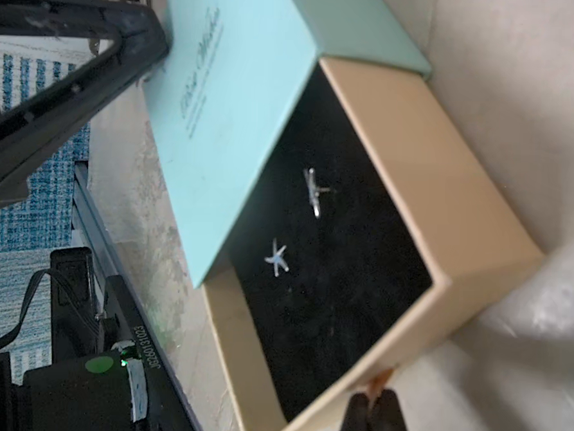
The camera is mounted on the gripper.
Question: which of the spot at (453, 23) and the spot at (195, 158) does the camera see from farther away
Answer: spot at (195, 158)

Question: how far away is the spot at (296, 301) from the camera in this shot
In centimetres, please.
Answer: 13

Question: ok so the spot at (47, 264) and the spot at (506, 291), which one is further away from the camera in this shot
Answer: spot at (47, 264)

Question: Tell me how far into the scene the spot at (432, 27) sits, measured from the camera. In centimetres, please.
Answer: 10

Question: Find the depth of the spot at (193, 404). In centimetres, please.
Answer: 26

